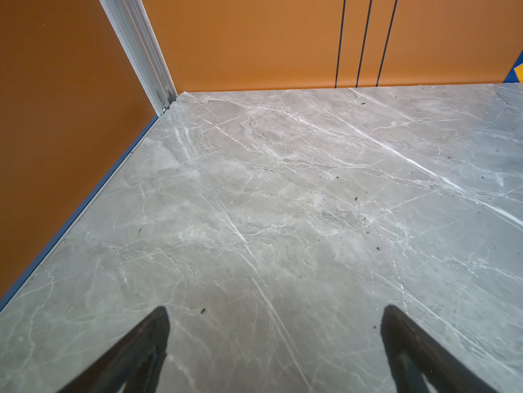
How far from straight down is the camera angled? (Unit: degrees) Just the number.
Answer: 42
